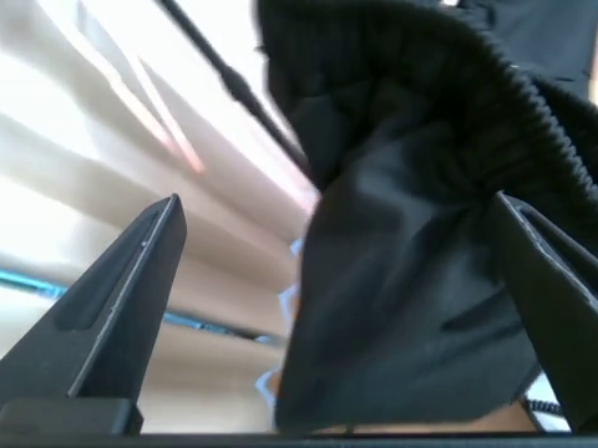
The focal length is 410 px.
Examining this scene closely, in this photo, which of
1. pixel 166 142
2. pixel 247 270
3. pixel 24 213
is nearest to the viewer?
pixel 24 213

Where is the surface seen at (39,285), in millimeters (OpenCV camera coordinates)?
(-426, 102, 674)

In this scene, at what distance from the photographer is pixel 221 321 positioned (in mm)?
1081

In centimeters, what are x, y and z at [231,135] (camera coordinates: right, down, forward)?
(-16.6, -21.9, 100.6)

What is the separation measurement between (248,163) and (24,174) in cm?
54.0

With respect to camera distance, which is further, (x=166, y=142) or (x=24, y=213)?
(x=166, y=142)

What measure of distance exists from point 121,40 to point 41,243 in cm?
37.2

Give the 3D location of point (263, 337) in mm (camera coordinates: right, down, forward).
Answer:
(-111, 359, 1282)

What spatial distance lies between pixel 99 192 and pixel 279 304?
0.78m

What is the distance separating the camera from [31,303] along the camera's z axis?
660mm

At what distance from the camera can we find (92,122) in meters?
0.72

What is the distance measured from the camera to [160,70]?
79.6 centimetres

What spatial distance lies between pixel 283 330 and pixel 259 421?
11.48 inches

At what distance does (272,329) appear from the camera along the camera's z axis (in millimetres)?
1325

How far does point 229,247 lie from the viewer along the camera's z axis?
1084 millimetres

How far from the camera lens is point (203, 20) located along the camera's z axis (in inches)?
33.34

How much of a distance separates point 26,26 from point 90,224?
0.33m

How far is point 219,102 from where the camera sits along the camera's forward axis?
0.95 meters

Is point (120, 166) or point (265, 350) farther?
point (265, 350)

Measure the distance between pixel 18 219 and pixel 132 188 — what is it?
211 millimetres

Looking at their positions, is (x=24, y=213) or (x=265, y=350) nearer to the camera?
(x=24, y=213)

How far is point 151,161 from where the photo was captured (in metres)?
0.84

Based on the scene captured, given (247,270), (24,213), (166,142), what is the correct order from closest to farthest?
(24,213)
(166,142)
(247,270)
